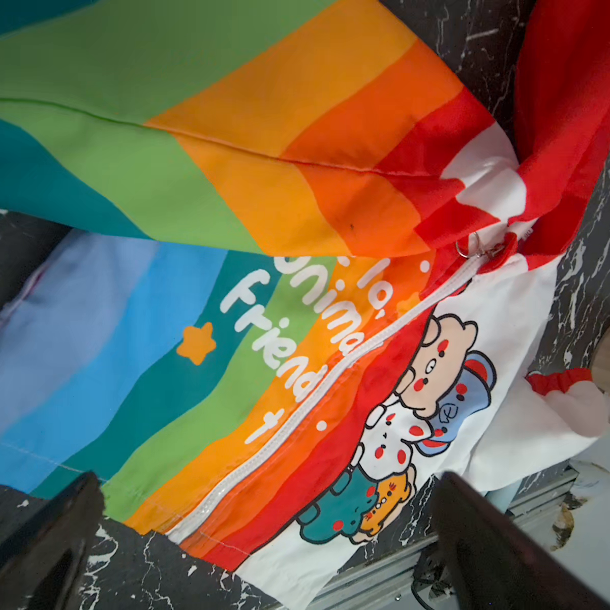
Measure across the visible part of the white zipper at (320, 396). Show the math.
Actual span ≈ 29.0 cm
Edges: (168, 537), (476, 254)
Span in the image = √((476 − 168)² + (537 − 254)²) = 418 px
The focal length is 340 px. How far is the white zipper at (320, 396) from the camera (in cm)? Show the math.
Distance from the camera = focal length × actual span ÷ span in the image = 340 × 29.0 ÷ 418 = 23.6 cm
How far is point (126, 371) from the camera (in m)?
0.18
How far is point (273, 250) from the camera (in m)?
0.17
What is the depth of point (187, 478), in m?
0.22
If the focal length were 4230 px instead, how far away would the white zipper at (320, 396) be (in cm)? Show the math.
Distance from the camera = focal length × actual span ÷ span in the image = 4230 × 29.0 ÷ 418 = 293.5 cm
